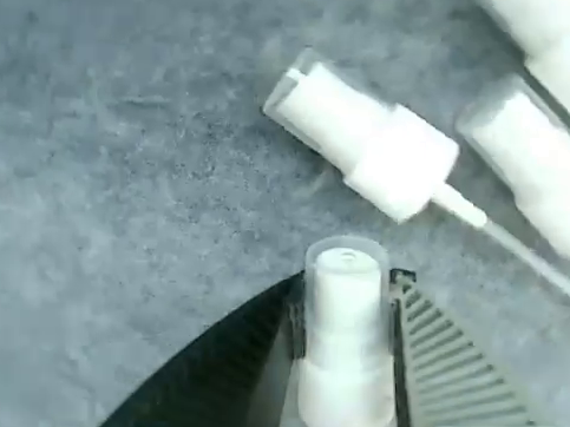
<question>Distance, the surface at x=503, y=137 to the surface at x=313, y=317 in m?</question>
<answer>Approximately 0.060 m.</answer>
<question>For this image, determine the depth of the surface at x=462, y=109. Give it in m.</question>
<answer>Approximately 0.126 m.</answer>
<question>Along the viewing direction, how far away is the surface at x=472, y=293 in m?</question>
<answer>The depth is 0.142 m.</answer>
<question>What's the depth to the surface at x=503, y=137 in m?</question>
<answer>It's about 0.110 m away.</answer>
